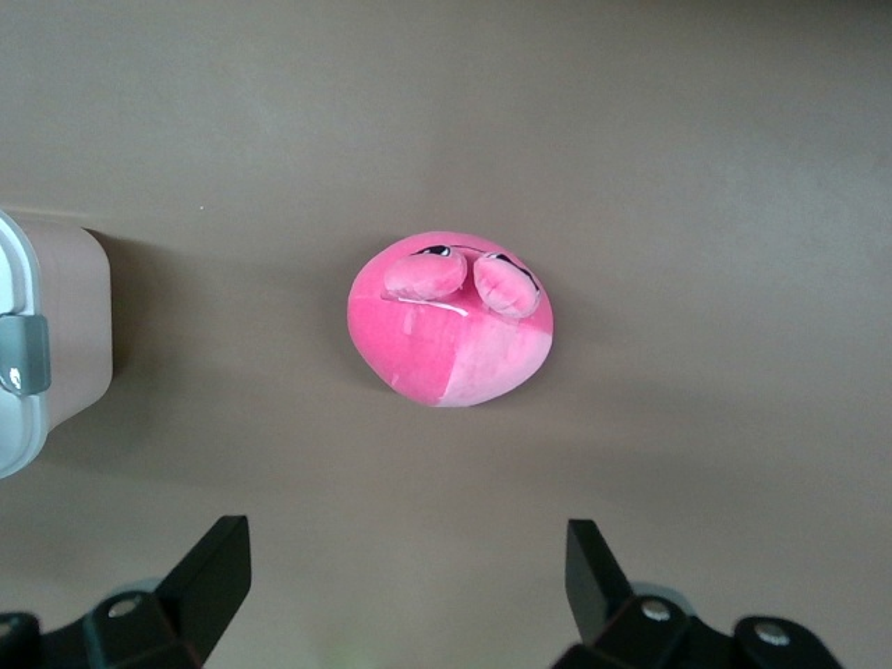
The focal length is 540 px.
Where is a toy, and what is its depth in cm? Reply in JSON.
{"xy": [450, 319], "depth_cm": 42.9}
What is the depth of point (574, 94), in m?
0.52
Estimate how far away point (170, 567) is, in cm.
62.8
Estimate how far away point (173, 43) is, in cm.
52.0
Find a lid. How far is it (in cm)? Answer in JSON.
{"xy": [22, 326], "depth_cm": 40.3}
